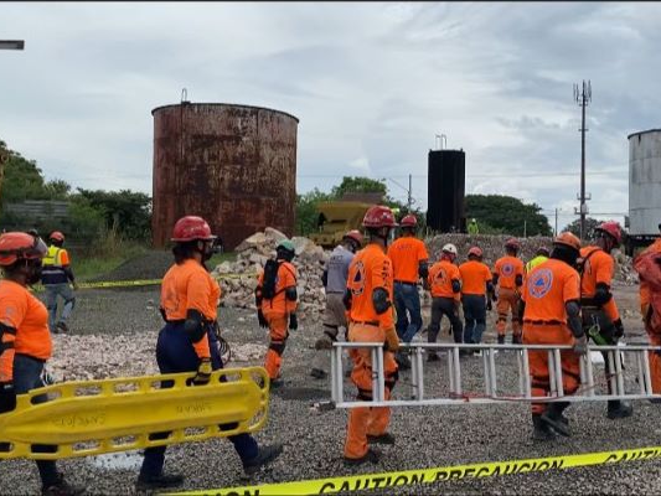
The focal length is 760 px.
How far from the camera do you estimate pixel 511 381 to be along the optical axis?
9.40m

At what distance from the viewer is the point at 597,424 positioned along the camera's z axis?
710cm

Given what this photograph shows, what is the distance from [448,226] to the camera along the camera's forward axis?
34.4 metres

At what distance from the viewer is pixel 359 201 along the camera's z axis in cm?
2766

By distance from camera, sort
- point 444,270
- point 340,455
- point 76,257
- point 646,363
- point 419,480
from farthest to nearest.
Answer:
1. point 76,257
2. point 444,270
3. point 646,363
4. point 340,455
5. point 419,480

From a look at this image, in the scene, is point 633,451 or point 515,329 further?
point 515,329

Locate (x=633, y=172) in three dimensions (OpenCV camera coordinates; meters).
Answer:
(15.68, -3.89, 39.24)

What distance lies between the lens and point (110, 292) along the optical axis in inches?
882

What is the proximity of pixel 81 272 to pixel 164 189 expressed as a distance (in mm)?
4850

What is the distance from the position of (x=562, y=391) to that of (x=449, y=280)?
424 centimetres

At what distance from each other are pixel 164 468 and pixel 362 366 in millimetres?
1666

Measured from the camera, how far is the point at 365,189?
57604 mm

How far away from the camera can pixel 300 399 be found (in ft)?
27.2

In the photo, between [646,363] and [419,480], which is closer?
[419,480]

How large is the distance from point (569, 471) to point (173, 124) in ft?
89.6

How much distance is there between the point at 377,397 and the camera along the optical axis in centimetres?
566

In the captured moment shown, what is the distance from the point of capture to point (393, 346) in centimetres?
582

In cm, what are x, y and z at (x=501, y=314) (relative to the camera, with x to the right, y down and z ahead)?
(271, 105, 1203)

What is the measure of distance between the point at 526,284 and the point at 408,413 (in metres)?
1.76

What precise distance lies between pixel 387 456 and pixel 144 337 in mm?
8294

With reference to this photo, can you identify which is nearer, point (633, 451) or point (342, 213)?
point (633, 451)

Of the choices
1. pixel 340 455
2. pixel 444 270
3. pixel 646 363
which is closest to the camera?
pixel 340 455

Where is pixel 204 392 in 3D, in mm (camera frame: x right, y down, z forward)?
(-848, 969, 5105)
